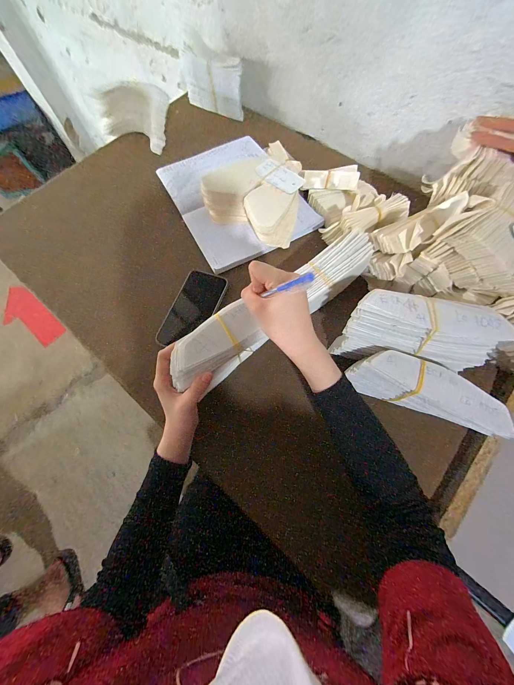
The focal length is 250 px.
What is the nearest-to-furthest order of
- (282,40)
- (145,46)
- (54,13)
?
1. (282,40)
2. (145,46)
3. (54,13)

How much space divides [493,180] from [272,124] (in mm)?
538

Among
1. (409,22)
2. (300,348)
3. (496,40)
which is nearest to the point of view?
(300,348)

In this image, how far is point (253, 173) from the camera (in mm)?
509

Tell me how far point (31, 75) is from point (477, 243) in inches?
73.92

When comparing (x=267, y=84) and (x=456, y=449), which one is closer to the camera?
(x=456, y=449)

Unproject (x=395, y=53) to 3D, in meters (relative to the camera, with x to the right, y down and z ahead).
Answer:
(0.237, -0.496, 0.429)

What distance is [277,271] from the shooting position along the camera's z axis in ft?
0.89

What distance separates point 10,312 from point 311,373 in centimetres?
161.5

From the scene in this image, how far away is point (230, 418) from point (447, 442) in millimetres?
341

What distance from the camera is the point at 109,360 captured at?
43.8 cm

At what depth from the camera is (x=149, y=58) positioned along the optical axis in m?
0.79

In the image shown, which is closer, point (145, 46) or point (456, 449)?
point (456, 449)

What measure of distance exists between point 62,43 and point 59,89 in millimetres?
312

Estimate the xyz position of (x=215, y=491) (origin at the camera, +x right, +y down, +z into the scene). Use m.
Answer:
(-0.064, 0.230, 0.387)

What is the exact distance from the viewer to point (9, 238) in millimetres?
513

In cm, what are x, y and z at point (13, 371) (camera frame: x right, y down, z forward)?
(-113.4, 13.4, 116.7)

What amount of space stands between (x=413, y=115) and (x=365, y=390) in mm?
533

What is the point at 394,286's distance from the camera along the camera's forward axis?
1.498 ft

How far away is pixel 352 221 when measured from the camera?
0.44 m

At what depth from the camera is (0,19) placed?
0.98 m

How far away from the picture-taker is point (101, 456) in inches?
40.56

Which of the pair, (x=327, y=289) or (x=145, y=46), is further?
(x=145, y=46)
